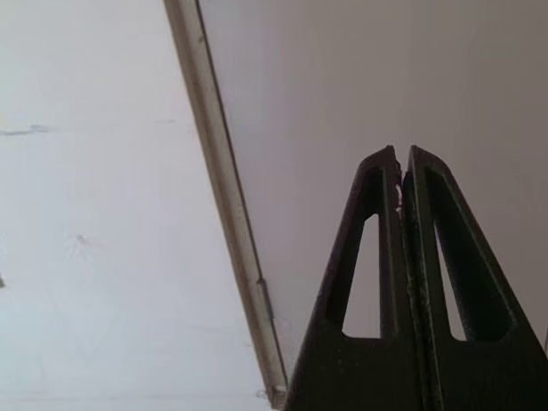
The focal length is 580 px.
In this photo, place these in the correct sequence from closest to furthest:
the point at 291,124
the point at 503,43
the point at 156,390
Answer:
the point at 503,43 < the point at 291,124 < the point at 156,390

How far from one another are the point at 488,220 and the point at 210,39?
499mm

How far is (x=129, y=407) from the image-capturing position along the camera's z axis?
4.118 feet

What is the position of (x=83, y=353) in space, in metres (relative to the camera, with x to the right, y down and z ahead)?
(-0.357, 0.280, 1.165)

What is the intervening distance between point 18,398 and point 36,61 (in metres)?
0.793

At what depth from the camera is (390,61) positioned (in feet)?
2.492

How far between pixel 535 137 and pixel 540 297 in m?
0.329

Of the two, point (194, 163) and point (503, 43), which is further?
point (194, 163)

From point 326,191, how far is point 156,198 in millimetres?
259

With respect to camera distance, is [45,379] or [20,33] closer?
[20,33]

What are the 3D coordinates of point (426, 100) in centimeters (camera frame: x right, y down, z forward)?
(21.3, -14.7, 78.5)

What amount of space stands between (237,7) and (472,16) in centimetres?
30.1

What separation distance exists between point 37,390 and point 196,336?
1.312 feet

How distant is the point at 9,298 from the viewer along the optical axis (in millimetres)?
1099

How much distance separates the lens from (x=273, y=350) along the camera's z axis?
3.733 ft

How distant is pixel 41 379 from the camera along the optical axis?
1235 millimetres

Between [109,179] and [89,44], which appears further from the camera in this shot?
[109,179]

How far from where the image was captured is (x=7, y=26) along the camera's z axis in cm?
78.1

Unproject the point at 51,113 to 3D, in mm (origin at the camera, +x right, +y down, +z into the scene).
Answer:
(-306, -129, 849)

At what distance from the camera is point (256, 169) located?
35.34 inches

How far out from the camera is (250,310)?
1056mm

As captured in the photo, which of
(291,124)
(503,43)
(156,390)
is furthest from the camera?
(156,390)

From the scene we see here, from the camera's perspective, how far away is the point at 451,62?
29.43 inches
